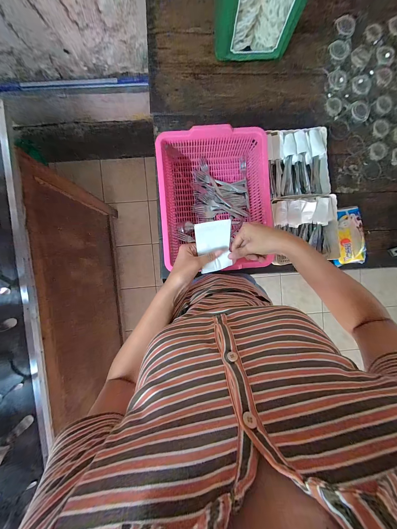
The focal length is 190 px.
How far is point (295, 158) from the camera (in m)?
0.60
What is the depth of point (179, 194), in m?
0.53
